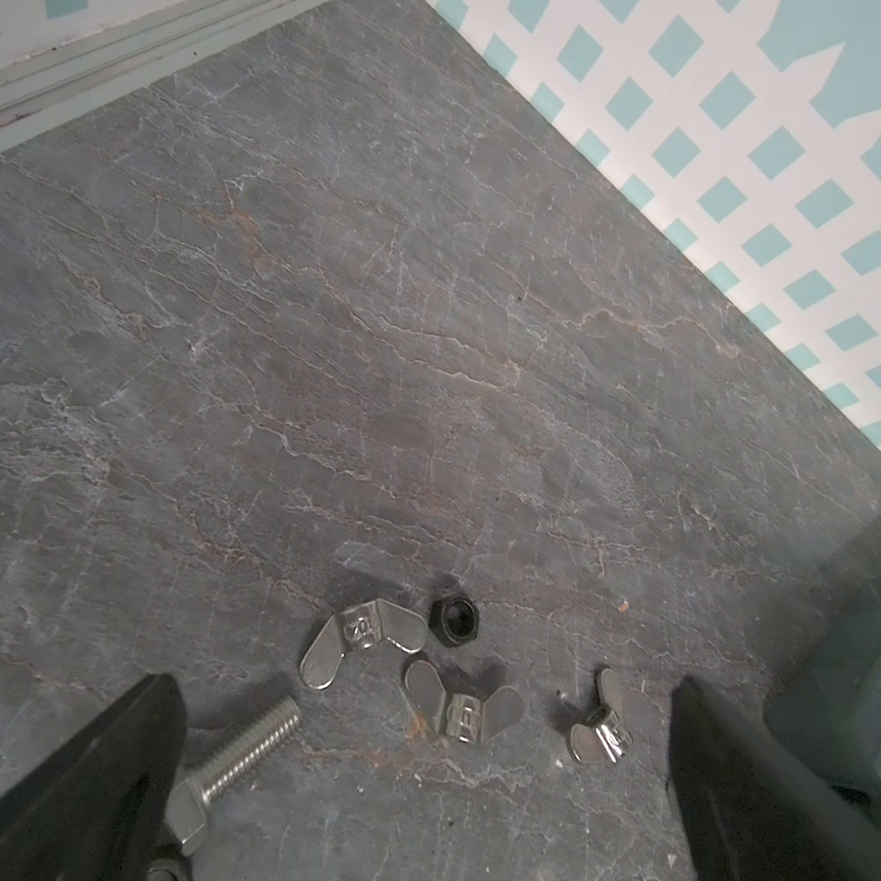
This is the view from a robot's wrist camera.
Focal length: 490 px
the silver bolt lateral offset from the fingertips (inches; use signs: + is right): -2.5
the black nut forward offset from the gripper tips along the approach axis (inches): 4.5
the black nut L/R of the fingertips: right
Vertical direction from the gripper axis to the silver bolt in wrist view: down
